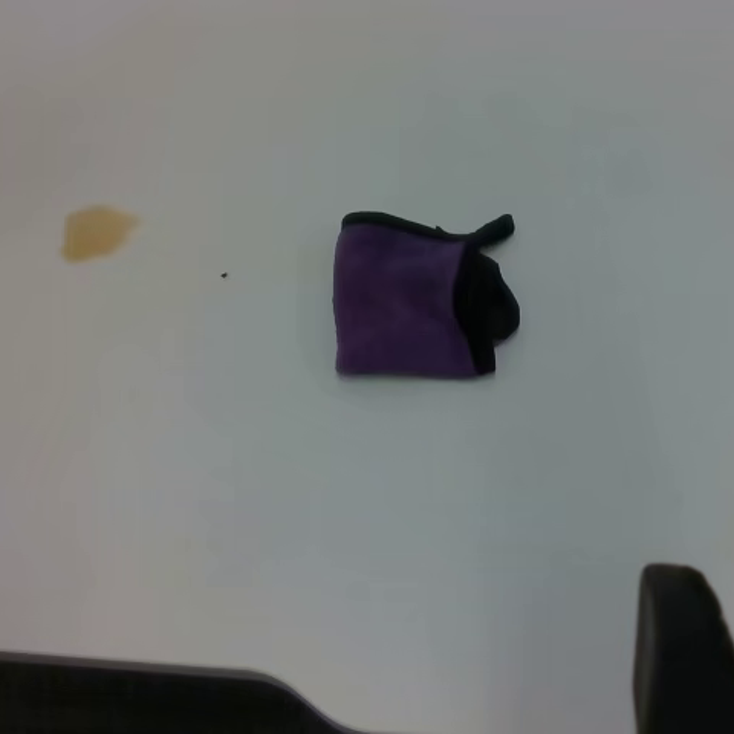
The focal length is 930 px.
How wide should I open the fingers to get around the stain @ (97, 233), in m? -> Approximately 0.048 m.
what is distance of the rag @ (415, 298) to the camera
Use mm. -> Approximately 569 mm.
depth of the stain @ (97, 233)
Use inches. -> Approximately 23.9 in.
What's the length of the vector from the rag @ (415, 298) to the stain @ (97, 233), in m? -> Approximately 0.216 m.
